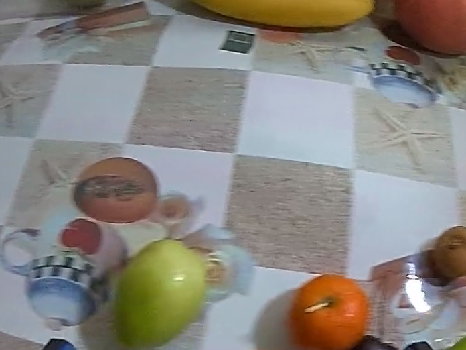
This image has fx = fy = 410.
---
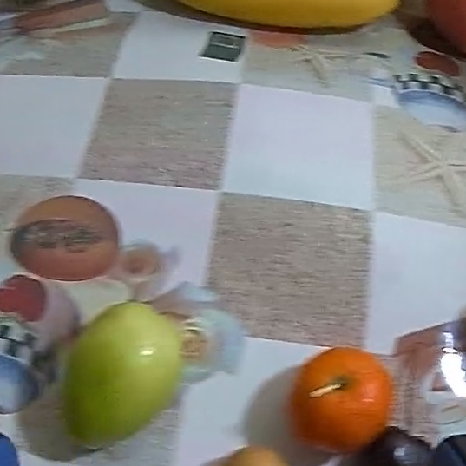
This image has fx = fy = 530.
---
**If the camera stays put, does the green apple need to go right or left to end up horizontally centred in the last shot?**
right

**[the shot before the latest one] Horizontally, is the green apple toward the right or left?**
left

